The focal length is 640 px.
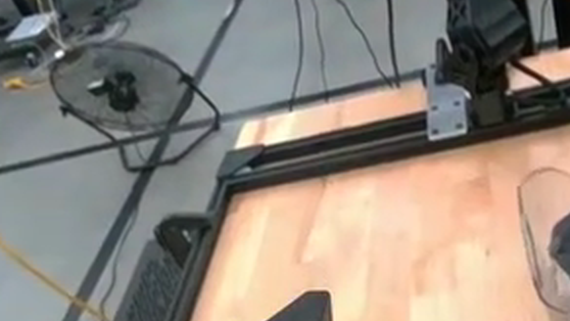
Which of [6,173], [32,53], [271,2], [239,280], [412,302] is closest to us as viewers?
[412,302]

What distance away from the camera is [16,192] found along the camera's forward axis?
129.24 inches

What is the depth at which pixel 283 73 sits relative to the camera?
10.756ft

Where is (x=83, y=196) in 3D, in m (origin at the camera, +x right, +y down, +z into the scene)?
(-0.883, 0.168, 3.007)

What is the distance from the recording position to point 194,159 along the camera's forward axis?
2913mm

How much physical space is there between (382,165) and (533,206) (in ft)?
0.722

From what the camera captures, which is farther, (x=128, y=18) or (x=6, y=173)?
(x=128, y=18)

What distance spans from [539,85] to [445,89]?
126 mm

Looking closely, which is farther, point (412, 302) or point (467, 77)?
point (467, 77)

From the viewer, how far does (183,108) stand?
116.53 inches

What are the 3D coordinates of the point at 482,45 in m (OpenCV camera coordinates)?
(0.224, -0.130, 0.699)

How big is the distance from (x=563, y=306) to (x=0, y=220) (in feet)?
9.863

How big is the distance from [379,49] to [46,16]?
283.9cm

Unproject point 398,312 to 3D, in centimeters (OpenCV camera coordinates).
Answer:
(11.3, 15.1, 61.5)

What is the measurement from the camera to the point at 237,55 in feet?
12.021

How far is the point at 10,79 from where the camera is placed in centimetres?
471.4

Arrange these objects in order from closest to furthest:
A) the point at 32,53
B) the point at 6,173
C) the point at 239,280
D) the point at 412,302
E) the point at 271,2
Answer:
the point at 412,302 → the point at 239,280 → the point at 6,173 → the point at 271,2 → the point at 32,53

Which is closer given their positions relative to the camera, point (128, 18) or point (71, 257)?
point (71, 257)

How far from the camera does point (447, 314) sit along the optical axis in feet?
1.928

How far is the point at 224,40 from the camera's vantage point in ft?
12.889

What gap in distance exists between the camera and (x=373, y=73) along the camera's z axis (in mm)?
2947

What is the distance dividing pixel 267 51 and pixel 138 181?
3.561 feet

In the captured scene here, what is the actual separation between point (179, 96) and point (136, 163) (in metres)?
0.402
